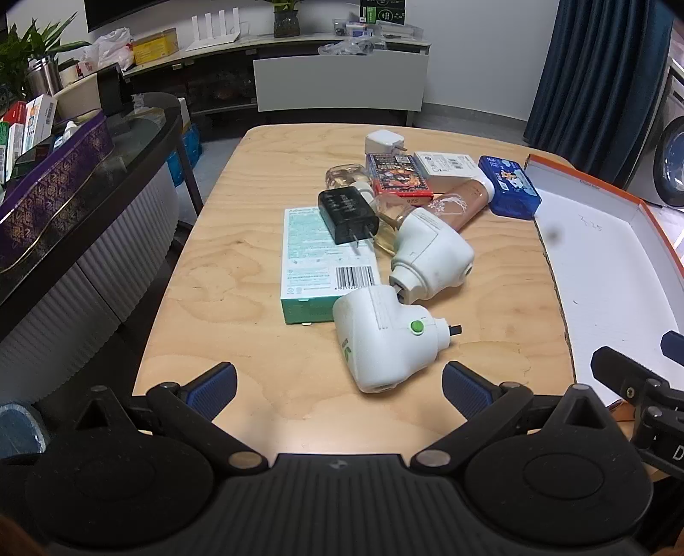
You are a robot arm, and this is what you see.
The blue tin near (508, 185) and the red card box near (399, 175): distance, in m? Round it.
0.13 metres
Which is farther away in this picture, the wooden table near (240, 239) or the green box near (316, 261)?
the wooden table
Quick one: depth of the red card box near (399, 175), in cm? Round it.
33 centimetres
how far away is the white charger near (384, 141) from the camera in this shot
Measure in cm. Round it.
37 centimetres
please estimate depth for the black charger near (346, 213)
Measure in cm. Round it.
23 centimetres
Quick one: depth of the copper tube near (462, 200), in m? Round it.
0.29 metres
